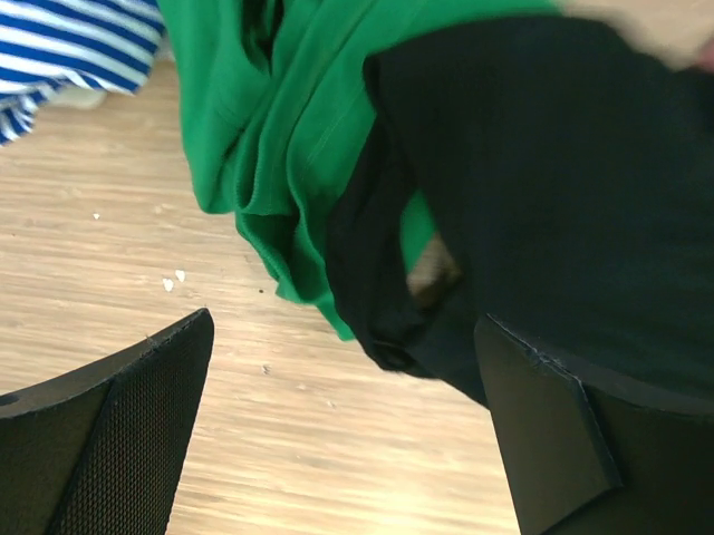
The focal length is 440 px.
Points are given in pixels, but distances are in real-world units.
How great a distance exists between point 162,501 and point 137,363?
0.038 metres

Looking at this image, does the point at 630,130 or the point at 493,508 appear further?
the point at 493,508

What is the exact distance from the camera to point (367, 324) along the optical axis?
0.215 meters

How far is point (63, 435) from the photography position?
7.1 cm

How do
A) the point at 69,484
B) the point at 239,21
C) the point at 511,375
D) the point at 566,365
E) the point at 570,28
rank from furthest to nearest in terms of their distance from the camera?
the point at 570,28, the point at 239,21, the point at 511,375, the point at 566,365, the point at 69,484

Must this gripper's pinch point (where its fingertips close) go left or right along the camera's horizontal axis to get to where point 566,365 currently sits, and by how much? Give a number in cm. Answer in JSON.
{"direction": "right", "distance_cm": 4.9}

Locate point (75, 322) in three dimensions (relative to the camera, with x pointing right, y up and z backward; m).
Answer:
(-0.183, -0.034, -0.281)

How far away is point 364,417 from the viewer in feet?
0.877

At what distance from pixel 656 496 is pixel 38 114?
1.075ft

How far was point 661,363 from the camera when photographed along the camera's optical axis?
20.6 cm

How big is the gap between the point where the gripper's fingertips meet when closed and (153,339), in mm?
61

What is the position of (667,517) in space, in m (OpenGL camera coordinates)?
(0.047, -0.038, -0.066)

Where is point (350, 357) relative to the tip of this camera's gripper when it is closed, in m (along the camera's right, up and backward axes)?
(-0.001, -0.034, -0.111)

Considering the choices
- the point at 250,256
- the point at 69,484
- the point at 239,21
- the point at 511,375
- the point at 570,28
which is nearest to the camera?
the point at 69,484

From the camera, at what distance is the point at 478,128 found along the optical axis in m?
0.189

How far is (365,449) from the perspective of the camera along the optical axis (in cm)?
27.1

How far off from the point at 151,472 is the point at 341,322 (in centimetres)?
14.1

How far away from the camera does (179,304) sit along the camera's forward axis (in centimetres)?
26.9

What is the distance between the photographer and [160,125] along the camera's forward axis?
248 mm

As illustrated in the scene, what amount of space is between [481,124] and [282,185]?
0.297 feet

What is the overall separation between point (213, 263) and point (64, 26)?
13.2 centimetres

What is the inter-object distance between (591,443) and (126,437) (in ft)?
0.304

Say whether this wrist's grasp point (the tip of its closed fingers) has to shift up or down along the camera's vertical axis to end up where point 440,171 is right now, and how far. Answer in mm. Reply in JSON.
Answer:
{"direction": "up", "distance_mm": 62}

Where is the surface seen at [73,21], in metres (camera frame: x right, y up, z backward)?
(-0.116, 0.101, -0.177)

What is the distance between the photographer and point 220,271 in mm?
261

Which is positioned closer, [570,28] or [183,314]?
[570,28]

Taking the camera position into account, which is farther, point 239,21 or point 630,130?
point 630,130
